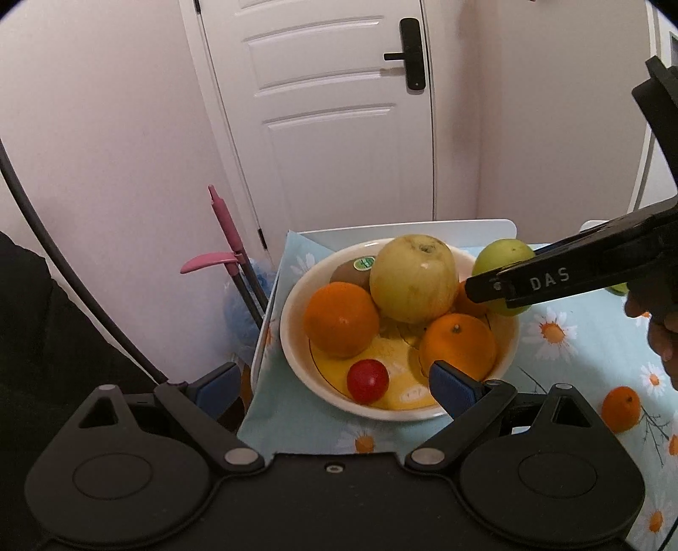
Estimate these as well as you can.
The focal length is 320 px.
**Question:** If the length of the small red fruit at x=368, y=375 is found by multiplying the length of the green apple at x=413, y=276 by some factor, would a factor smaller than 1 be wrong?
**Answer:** no

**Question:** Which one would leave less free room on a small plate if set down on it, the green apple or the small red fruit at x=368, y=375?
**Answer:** the green apple

